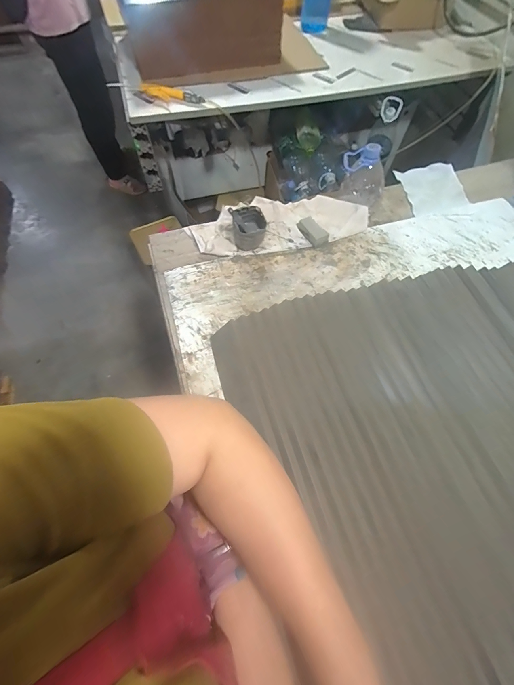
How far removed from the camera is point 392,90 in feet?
3.557

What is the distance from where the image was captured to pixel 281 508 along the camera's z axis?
23.3 centimetres

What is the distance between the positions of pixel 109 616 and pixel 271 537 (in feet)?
0.356

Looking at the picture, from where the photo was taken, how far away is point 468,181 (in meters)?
0.804

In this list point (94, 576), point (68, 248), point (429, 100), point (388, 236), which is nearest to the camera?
point (94, 576)

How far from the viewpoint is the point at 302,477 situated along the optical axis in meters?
0.413

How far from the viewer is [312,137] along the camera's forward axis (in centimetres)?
128.9

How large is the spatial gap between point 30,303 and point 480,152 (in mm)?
2298

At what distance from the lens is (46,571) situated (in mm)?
138

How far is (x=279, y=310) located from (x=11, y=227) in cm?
239.1

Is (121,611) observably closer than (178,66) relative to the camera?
Yes

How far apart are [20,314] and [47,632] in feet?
6.476

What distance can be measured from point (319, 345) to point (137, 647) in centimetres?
41.5

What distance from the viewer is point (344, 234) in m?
0.669

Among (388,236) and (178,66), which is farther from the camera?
(178,66)

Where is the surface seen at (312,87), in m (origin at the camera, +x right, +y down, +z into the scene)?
(0.189, -0.865, 1.033)

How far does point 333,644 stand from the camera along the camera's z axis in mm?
203

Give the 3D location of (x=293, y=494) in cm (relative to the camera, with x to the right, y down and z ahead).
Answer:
(3.0, 12.2, 24.4)

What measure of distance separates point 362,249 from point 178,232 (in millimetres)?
403

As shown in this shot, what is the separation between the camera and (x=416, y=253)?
0.664 metres

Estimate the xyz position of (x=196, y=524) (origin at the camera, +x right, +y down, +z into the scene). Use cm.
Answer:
(-5.8, 17.7, 29.5)

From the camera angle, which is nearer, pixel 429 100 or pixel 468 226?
pixel 468 226

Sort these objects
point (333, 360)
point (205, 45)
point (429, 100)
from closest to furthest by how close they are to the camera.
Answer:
point (333, 360) < point (205, 45) < point (429, 100)
